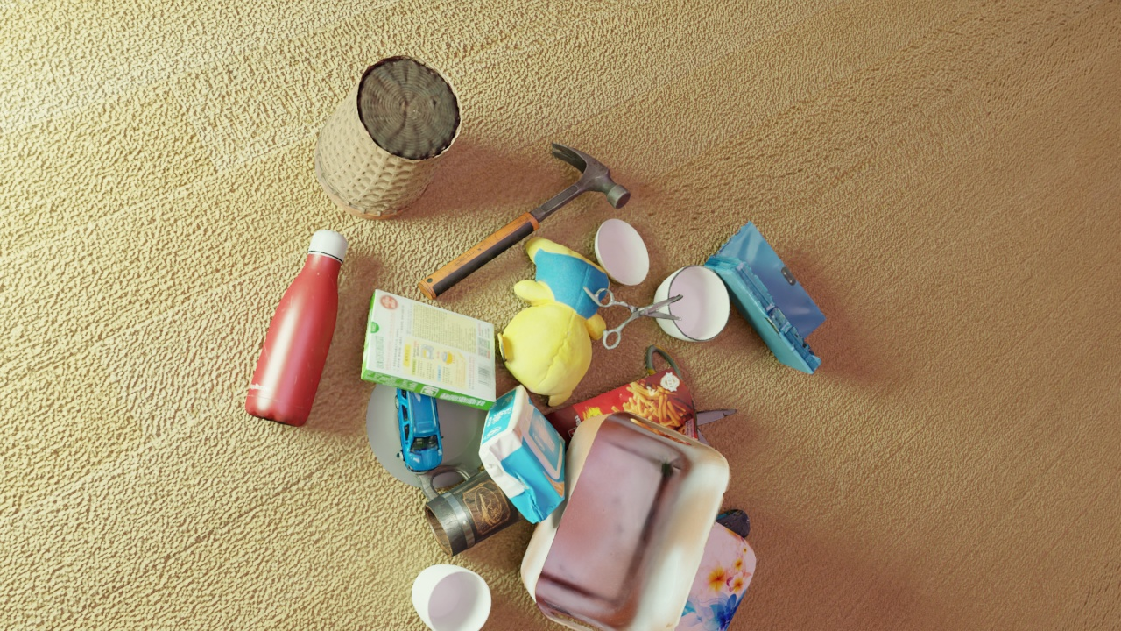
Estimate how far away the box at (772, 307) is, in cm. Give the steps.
Edge pixels: (724, 243), (819, 365)
Physical size ~ 24.1 cm
Size in the image = sqrt((819 - 724)**2 + (365 - 243)**2) = 155 px
Focal length ~ 800 px
Depth = focal length * physical size / size in the image = 800 * 24.1 / 155 = 124.4 cm
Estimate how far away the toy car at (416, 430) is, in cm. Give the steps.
Edge pixels: (415, 392), (424, 471)
Physical size ~ 10.0 cm
Size in the image = sqrt((424 - 415)**2 + (471 - 392)**2) = 80 px
Depth = focal length * physical size / size in the image = 800 * 10.0 / 80 = 100.0 cm
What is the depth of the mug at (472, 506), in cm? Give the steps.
Edge pixels: (433, 532), (506, 496)
Physical size ~ 10.4 cm
Size in the image = sqrt((506 - 433)**2 + (532 - 496)**2) = 81 px
Depth = focal length * physical size / size in the image = 800 * 10.4 / 81 = 102.7 cm
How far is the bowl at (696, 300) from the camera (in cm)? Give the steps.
Edge pixels: (653, 299), (729, 299)
Physical size ~ 11.5 cm
Size in the image = 729 - 653 = 76 px
Depth = focal length * physical size / size in the image = 800 * 11.5 / 76 = 121.1 cm
